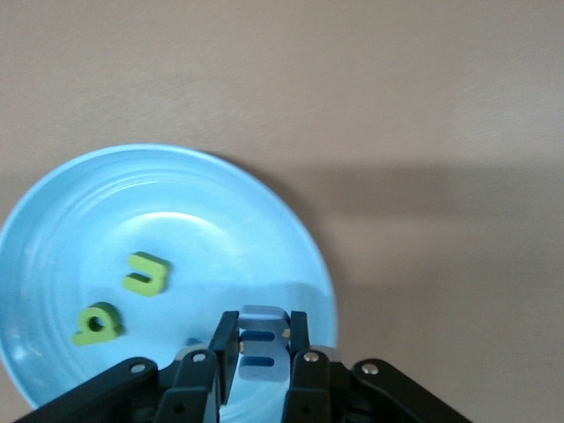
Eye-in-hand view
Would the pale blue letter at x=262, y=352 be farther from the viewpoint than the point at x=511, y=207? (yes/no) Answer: no
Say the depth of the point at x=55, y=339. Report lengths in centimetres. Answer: It's about 21.7 centimetres away.
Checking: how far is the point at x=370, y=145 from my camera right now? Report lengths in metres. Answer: The depth is 0.193 metres.
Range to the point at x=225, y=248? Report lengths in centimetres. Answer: 20.4 centimetres, roughly.
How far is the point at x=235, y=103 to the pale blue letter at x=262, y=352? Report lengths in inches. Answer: They're about 5.2 inches apart.
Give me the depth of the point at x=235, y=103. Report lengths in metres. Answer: Approximately 0.194 metres.
